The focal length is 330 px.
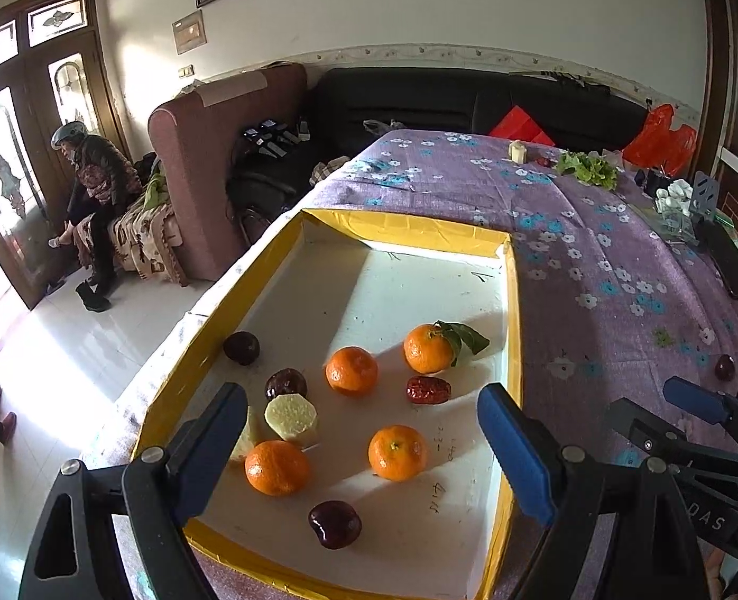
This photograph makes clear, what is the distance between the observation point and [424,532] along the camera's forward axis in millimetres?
154

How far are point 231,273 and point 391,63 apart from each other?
1628 mm

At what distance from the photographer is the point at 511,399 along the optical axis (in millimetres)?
95

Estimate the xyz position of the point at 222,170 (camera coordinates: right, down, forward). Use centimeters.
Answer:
(-61.5, -54.5, 119.1)

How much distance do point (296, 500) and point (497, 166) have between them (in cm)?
57.8

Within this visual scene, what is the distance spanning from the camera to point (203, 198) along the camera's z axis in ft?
3.810

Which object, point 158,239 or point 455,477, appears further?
point 158,239

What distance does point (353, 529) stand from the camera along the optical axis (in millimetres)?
145

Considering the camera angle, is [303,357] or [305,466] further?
[303,357]

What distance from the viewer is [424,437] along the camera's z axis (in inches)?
7.87

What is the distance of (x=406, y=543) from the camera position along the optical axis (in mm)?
150

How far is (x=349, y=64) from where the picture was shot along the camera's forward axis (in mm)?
1446

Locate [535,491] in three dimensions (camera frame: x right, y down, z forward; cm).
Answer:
(4.2, 4.8, 6.3)

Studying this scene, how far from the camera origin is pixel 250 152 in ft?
4.036

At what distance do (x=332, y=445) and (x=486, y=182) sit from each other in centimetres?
44.7

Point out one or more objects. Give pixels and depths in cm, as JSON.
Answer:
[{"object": "shallow yellow-rimmed tray", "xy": [408, 229], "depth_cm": 32.9}, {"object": "red date", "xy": [428, 391], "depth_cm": 20.8}]

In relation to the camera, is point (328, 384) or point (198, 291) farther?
point (198, 291)

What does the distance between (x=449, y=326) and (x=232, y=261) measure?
4.649 ft
